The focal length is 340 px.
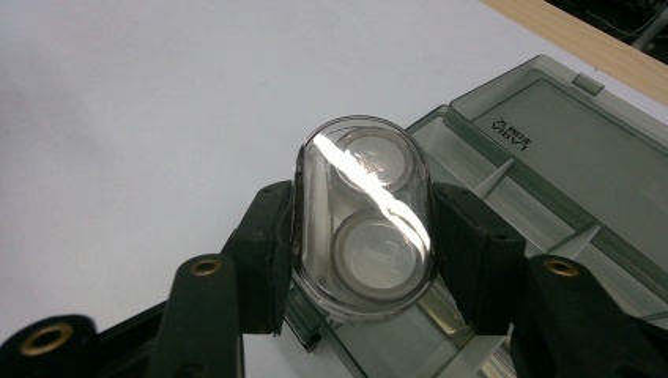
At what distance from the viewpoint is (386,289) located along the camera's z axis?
0.07m

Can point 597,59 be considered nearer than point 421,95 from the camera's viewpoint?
No

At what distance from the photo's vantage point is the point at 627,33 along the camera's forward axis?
51.34 inches

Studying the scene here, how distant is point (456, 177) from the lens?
0.21m

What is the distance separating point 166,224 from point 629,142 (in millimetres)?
307

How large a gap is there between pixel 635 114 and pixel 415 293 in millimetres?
270

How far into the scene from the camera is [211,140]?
0.23 meters

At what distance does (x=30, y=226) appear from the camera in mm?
190

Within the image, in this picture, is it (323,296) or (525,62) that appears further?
(525,62)

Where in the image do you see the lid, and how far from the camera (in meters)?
(569,150), 0.229 meters

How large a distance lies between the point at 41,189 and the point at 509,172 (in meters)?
0.27

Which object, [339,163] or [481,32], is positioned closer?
[339,163]

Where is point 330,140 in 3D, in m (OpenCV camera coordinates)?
(-0.001, -0.012, 0.088)

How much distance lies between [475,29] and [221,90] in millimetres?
227

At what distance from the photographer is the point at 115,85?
0.25 meters

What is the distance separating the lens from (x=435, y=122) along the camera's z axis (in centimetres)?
19.8

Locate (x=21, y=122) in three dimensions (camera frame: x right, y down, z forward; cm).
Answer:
(-20.9, -4.4, 22.8)

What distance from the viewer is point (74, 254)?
18.3cm

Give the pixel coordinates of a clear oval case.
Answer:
(363, 214)
